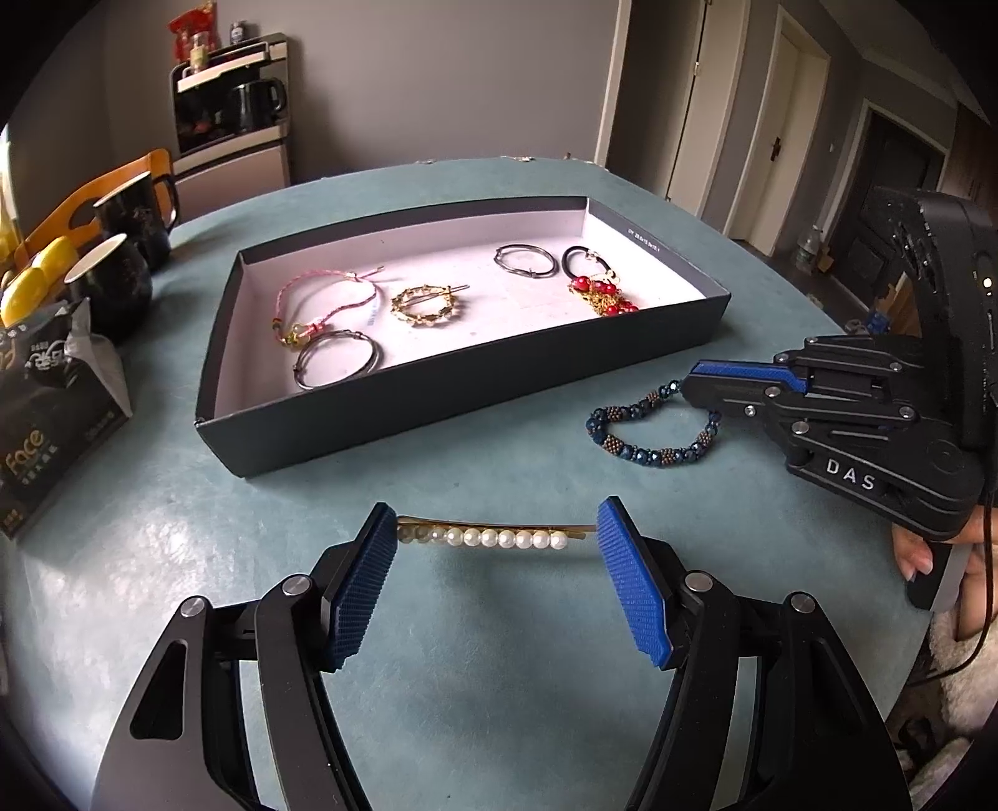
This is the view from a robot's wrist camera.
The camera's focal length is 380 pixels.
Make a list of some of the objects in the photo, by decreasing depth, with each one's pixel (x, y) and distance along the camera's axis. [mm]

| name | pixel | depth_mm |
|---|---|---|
| gold bracelet | [408, 297] | 233 |
| pink braided bracelet | [299, 335] | 194 |
| black shallow box | [511, 337] | 156 |

